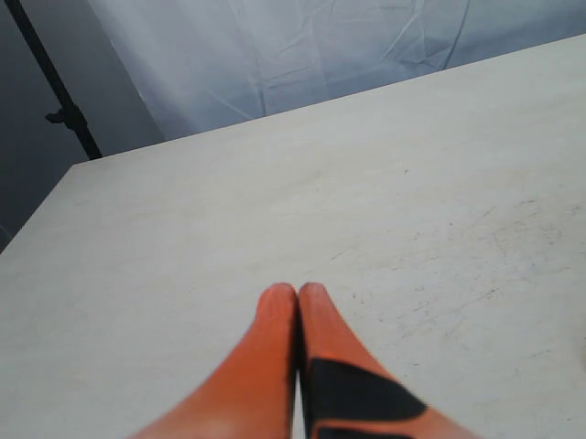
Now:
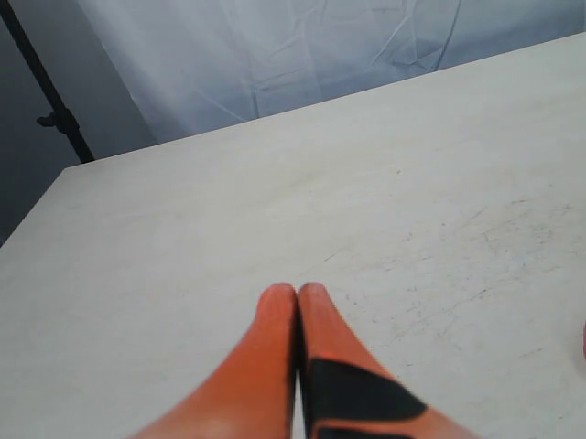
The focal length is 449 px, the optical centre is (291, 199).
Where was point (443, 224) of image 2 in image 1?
[451, 224]
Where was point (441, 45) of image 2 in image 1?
[450, 43]
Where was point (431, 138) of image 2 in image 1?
[439, 137]
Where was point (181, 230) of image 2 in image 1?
[188, 227]
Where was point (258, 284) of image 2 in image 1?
[265, 282]
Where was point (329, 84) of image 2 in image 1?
[336, 82]
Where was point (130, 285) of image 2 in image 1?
[137, 282]
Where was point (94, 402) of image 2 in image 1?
[101, 398]
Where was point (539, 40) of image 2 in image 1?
[549, 39]
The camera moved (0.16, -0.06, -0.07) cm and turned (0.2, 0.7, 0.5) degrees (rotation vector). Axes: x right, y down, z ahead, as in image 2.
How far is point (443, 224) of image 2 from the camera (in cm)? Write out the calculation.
Same point in image 1: (451, 224)
Lens distortion: small
Without the rotation = (451, 224) rotated by (-0.2, -0.7, -0.5) degrees = (445, 224)
Shift in x = 445 - 443 = 2 px, too small to triangulate
Depth ≈ 38.2 cm
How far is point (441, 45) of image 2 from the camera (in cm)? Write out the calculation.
Same point in image 1: (450, 43)
Lens distortion: small
Without the rotation = (450, 43) rotated by (-0.2, -0.7, -0.5) degrees = (442, 44)
Shift in x = 442 - 441 = 1 px, too small to triangulate
Depth ≈ 68.0 cm
